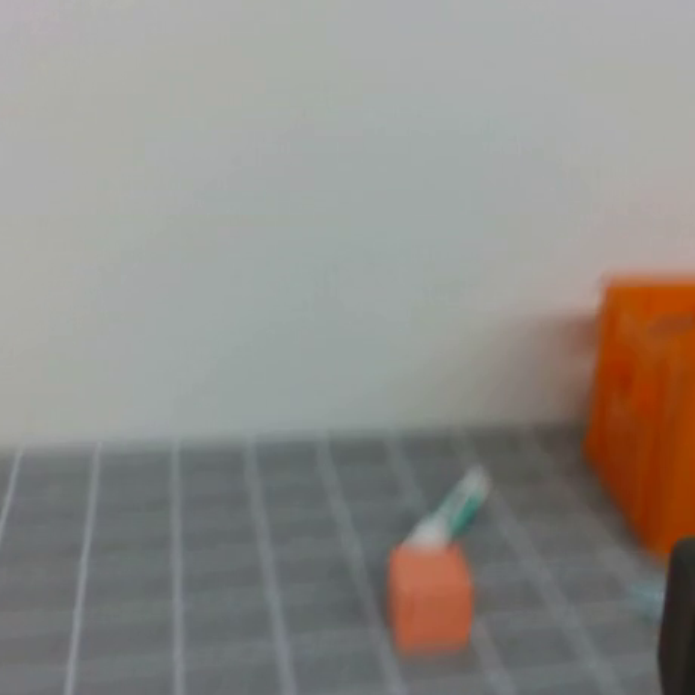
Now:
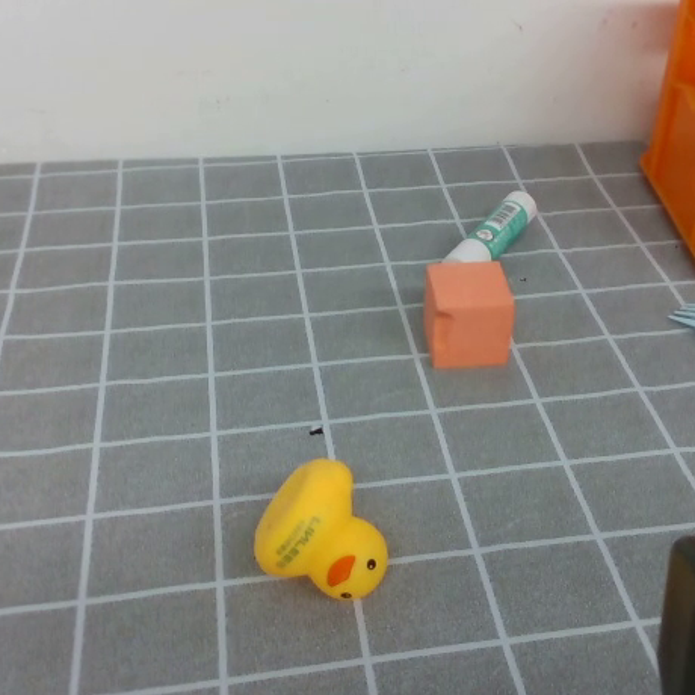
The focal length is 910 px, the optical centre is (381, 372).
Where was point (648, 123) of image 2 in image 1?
[586, 410]
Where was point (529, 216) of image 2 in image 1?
[483, 496]
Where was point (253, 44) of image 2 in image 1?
[230, 343]
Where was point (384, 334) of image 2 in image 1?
[350, 613]
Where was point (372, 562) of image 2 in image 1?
out of view
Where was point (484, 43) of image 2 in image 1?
[436, 342]
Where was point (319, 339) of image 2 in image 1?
[286, 619]
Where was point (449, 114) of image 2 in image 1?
[406, 401]
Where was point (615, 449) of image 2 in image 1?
out of view
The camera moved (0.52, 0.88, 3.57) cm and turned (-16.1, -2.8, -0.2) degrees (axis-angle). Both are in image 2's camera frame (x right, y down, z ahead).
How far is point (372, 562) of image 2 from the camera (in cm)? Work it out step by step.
Same point in image 1: out of view, so can't triangulate
Estimated depth ≈ 33.9 cm
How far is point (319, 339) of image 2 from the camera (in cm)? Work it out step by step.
Same point in image 1: (286, 619)
Lens distortion: small
Corrected for the turn = (286, 619) rotated by (16.1, 2.8, 0.2) degrees = (333, 357)
Shift in y = 357 − 339 = 18 px
Pixels from centre = 357 − 372 = -15 px
Depth = (focal length × move down − pixels from centre × move ahead) / shift = (910 × 0.88 − (-15) × 3.57) / 18 = (800.8 − (-53.55)) / 18 = 854.35 / 18 = 47.5 cm
